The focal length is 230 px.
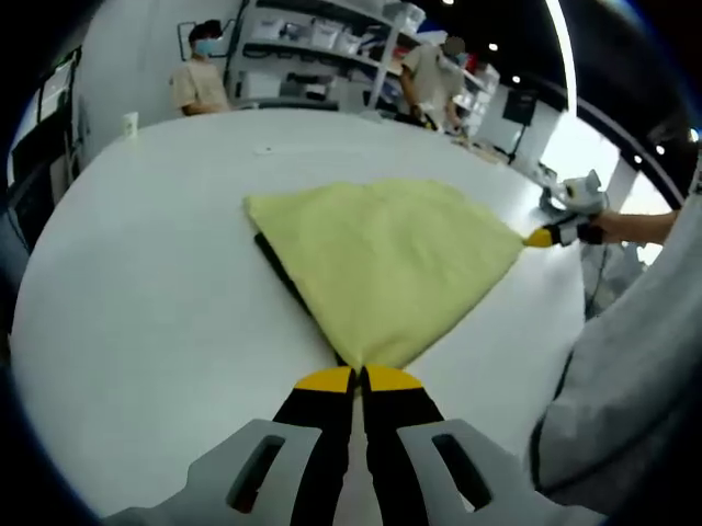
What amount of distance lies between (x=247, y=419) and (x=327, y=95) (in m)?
2.682

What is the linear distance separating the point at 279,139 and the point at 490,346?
0.540 metres

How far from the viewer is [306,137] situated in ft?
1.647

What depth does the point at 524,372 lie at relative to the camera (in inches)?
6.37

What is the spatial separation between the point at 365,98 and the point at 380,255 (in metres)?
2.613

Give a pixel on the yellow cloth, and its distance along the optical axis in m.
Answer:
[384, 263], 0.206 m

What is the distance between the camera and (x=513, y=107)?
4.736 ft

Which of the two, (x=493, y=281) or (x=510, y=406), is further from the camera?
(x=493, y=281)

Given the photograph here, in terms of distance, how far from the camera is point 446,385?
0.475ft

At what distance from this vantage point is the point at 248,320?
14.8 centimetres

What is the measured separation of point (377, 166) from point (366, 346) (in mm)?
392

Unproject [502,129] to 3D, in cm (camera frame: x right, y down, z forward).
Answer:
(301.0, -274.8, 351.8)

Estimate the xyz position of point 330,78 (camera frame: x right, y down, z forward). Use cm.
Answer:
(-28.9, -205.2, 197.7)

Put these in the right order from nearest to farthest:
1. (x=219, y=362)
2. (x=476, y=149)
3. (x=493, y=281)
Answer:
(x=219, y=362) < (x=493, y=281) < (x=476, y=149)

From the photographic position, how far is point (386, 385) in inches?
3.56

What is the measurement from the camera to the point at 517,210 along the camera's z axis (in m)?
0.533

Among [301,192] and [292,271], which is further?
[301,192]

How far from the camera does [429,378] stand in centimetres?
14.7

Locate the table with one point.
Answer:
(144,308)
